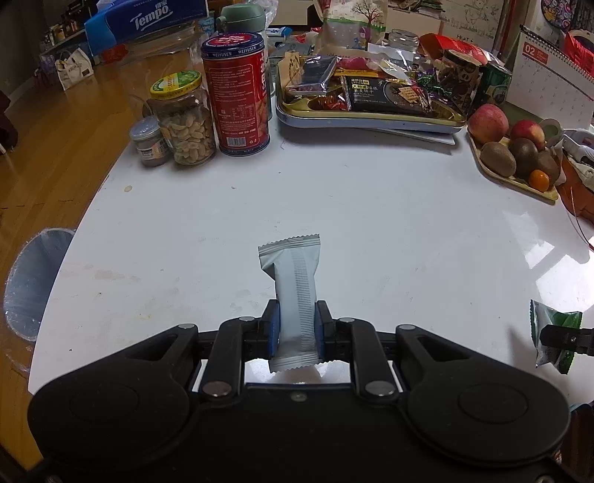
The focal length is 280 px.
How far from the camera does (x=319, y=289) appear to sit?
0.834 ft

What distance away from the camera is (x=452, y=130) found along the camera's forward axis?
0.358m

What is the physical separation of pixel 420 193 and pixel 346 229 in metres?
0.120

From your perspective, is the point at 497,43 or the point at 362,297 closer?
the point at 362,297

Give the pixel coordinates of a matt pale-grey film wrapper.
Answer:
[294,290]

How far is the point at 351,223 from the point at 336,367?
154 millimetres

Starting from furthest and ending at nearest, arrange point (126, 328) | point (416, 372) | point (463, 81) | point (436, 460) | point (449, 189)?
point (463, 81), point (449, 189), point (126, 328), point (416, 372), point (436, 460)

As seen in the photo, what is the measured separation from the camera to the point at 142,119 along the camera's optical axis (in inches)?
13.96

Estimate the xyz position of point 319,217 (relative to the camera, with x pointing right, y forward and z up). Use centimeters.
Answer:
(2.1, 30.1, 2.6)

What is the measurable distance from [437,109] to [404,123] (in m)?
0.078

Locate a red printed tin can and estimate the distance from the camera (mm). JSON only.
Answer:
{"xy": [237, 93], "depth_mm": 281}

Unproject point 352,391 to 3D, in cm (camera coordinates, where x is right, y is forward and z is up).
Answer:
(1.3, 6.0, -3.7)

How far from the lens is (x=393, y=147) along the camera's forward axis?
378 mm

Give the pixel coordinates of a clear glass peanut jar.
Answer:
(184, 123)

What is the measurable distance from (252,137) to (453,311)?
0.315 metres

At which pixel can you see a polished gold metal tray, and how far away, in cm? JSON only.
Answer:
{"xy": [371, 115], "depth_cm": 33.7}

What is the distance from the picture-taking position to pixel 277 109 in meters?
0.350

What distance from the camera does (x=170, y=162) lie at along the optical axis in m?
0.358

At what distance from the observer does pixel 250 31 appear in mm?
277

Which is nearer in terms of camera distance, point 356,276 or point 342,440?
point 342,440

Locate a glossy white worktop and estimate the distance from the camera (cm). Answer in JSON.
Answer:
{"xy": [371, 207], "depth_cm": 31.0}

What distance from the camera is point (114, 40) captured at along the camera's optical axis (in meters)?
0.216
